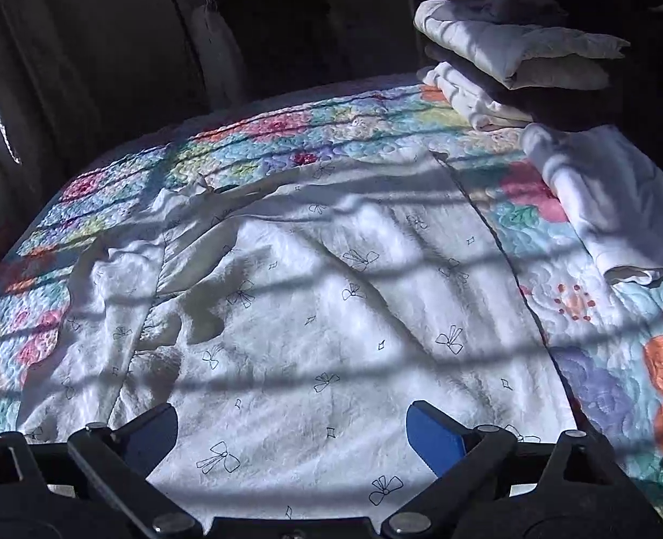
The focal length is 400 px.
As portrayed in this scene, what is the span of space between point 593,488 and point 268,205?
1.845 feet

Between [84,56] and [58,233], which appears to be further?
[84,56]

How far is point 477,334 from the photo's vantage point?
38.0cm

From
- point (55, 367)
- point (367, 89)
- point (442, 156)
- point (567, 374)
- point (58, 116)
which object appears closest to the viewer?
point (567, 374)

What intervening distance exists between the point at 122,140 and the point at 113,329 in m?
1.263

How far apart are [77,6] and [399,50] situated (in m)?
1.239

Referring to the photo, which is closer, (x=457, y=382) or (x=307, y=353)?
(x=457, y=382)

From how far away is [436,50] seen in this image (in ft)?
2.619

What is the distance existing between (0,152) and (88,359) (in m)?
1.155

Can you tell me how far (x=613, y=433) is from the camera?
272 millimetres

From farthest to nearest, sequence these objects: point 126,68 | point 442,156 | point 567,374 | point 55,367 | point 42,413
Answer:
1. point 126,68
2. point 442,156
3. point 55,367
4. point 42,413
5. point 567,374

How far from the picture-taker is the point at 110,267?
548 millimetres

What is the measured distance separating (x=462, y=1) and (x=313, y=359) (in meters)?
0.784

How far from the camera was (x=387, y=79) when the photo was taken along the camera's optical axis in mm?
1014

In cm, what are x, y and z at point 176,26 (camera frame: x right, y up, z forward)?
(-54.5, 93.9, 122.8)

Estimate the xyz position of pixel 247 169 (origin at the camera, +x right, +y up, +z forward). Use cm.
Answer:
(-15.5, 19.1, 72.9)

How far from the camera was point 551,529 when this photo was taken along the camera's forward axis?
0.048 metres

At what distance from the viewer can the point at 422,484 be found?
27.6cm

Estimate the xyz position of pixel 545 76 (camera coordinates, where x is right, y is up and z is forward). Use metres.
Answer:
(0.356, 0.324, 0.537)

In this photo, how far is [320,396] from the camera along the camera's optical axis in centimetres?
35.9

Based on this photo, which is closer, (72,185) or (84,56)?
(72,185)

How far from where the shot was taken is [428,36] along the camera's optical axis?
31.45 inches

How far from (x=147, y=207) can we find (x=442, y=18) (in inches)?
28.65
